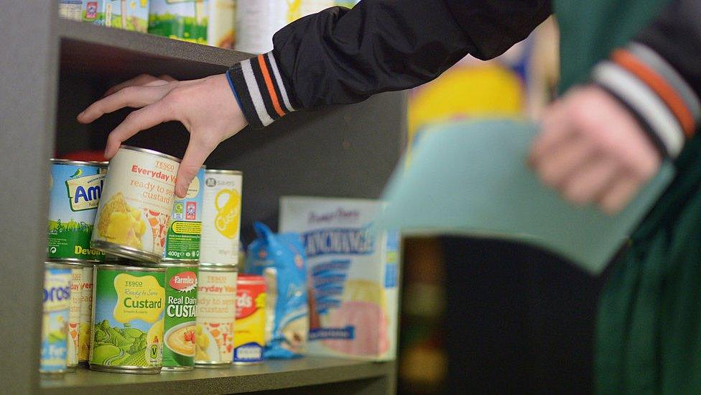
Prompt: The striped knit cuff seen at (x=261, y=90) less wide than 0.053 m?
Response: No

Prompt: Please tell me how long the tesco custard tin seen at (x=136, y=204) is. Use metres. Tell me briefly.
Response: Around 0.11 m, longest side.

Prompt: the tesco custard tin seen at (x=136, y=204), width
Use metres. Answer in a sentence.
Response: It measures about 0.07 m.

